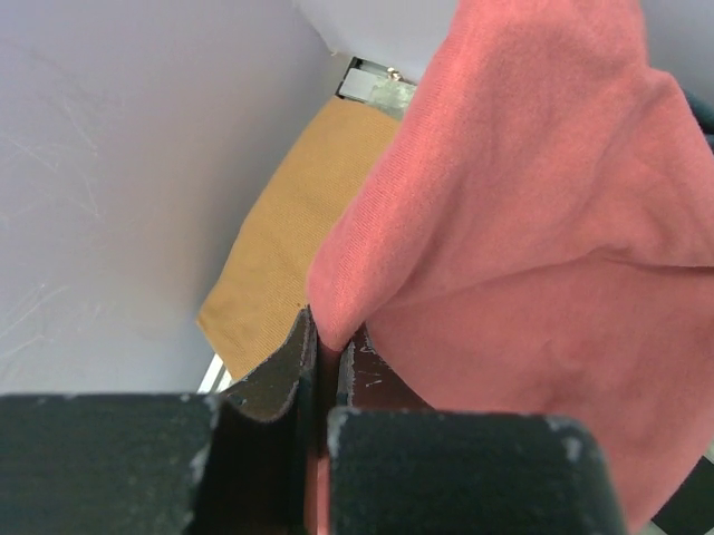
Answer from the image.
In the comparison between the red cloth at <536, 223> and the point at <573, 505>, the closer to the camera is the point at <573, 505>.
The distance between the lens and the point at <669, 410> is 156 mm.
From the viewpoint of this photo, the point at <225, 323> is 298 mm away.
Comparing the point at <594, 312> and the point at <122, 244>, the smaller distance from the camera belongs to the point at <594, 312>.
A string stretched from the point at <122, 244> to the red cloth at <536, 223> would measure 230 mm.
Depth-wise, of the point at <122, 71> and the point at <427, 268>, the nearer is the point at <427, 268>.
